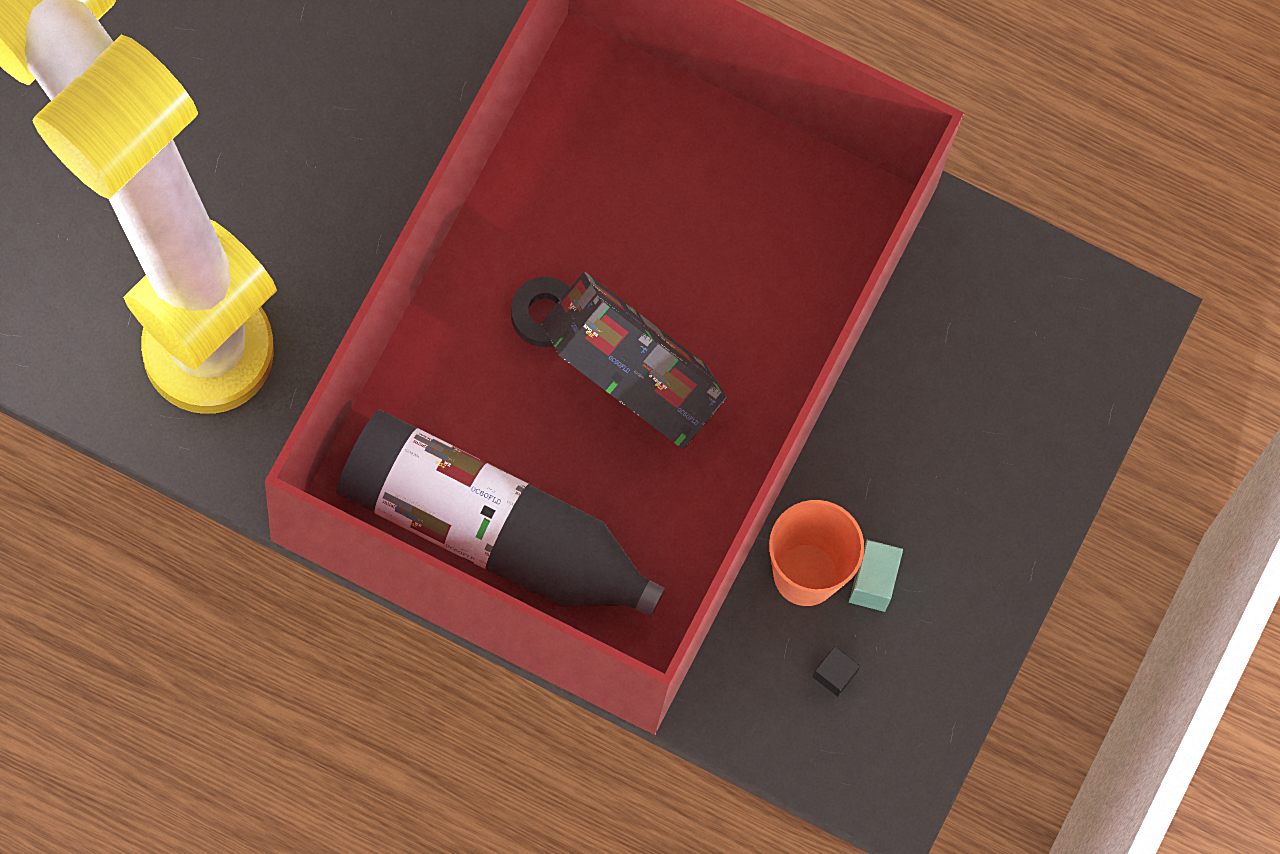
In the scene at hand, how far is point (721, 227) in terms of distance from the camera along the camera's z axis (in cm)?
433.5

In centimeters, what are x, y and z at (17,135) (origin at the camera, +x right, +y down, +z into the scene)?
(-59.1, -27.7, 432.5)

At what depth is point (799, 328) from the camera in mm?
4313

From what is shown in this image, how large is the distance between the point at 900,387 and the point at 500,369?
37.8 cm

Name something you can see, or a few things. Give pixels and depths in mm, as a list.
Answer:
- bottle (491,518): 4158 mm
- block (836,671): 4199 mm

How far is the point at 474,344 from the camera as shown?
429.2 centimetres

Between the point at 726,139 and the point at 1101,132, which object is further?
the point at 1101,132

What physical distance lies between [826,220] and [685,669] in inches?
18.75

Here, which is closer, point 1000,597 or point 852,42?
point 1000,597

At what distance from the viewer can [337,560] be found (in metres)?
4.175

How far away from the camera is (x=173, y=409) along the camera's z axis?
426.3 centimetres

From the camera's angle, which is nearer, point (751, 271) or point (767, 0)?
point (751, 271)

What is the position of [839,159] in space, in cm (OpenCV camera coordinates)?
(19.1, -25.6, 435.9)

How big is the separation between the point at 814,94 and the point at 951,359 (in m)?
0.285

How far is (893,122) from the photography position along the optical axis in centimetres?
423.3

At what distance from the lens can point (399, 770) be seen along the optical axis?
193.35 inches

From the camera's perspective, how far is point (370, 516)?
4243mm

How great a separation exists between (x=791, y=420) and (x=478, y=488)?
0.321 meters
